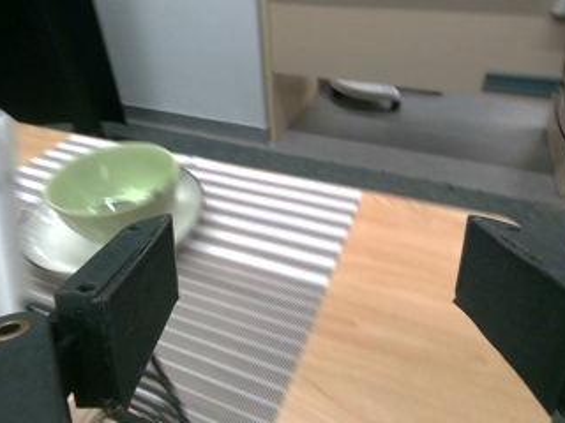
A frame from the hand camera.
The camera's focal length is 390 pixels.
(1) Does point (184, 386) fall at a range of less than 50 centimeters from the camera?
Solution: yes
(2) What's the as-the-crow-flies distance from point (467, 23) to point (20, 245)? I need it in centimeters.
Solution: 134 centimeters
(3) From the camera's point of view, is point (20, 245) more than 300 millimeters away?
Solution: no
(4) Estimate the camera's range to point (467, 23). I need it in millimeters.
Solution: 1158 millimeters
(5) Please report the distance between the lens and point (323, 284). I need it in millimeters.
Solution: 346 millimeters
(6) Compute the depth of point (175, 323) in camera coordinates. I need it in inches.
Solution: 13 inches
